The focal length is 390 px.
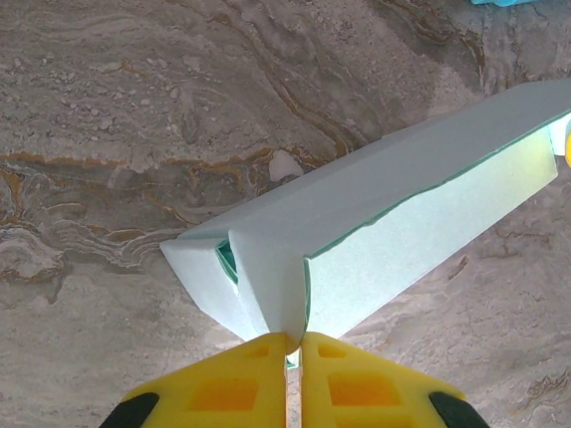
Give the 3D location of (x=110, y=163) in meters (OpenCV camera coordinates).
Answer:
(-0.086, -0.025, 0.191)

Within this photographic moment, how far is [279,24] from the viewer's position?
23.6cm

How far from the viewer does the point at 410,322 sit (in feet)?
0.84

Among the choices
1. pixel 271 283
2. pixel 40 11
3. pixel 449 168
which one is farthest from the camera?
pixel 40 11

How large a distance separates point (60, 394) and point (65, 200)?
0.09m

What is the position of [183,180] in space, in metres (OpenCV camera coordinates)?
(-0.053, -0.017, 0.204)

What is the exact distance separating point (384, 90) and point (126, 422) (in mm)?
254

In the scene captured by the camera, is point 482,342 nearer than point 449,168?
No

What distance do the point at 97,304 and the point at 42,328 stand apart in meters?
0.02

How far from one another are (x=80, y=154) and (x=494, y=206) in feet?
0.60

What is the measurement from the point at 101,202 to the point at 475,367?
0.27 m

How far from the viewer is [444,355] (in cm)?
26.4

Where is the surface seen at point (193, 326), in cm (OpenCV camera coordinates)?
(-4.7, 5.8, 20.0)

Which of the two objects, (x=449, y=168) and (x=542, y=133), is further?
(x=542, y=133)

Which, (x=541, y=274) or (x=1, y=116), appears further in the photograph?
(x=541, y=274)

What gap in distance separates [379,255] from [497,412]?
9.63 inches

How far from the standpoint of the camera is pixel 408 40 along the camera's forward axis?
27.8 centimetres

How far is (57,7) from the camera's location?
0.614 feet

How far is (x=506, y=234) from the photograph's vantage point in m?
0.30

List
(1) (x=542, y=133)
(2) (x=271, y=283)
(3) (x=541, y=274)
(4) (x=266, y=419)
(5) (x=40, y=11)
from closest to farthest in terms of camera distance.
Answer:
(4) (x=266, y=419)
(2) (x=271, y=283)
(1) (x=542, y=133)
(5) (x=40, y=11)
(3) (x=541, y=274)

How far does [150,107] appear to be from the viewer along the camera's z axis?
20.1 cm

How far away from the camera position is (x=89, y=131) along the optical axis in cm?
18.8

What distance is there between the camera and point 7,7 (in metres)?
0.18
